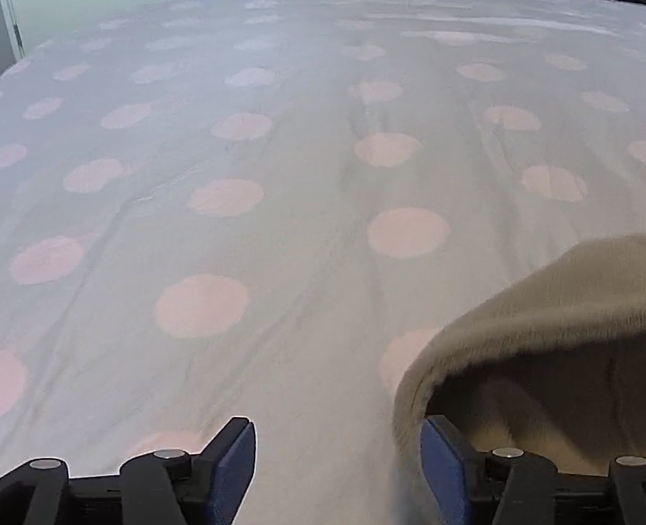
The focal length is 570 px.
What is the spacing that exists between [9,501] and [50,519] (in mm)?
13

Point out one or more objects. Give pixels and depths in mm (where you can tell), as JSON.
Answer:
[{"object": "bed", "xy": [217, 183], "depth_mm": 551}, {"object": "hood", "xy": [635, 343]}]

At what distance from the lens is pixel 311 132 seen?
2.033ft

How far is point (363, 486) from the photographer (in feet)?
0.989

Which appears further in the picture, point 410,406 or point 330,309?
point 330,309

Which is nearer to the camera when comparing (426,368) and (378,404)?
(426,368)

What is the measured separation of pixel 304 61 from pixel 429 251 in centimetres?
45.7

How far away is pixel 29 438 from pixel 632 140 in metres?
0.689

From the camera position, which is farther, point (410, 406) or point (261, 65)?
point (261, 65)

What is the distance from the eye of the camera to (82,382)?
1.199ft

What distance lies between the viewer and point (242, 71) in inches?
30.60

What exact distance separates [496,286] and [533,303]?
6.94 inches

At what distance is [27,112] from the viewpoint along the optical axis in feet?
2.475

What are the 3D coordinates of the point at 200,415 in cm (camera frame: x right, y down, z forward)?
(-7.8, 9.6, 34.3)

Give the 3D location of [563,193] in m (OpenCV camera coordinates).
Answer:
(0.235, -0.070, 0.519)

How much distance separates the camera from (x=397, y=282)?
430 mm

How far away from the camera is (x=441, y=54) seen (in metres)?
0.804

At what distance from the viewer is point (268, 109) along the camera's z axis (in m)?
0.672
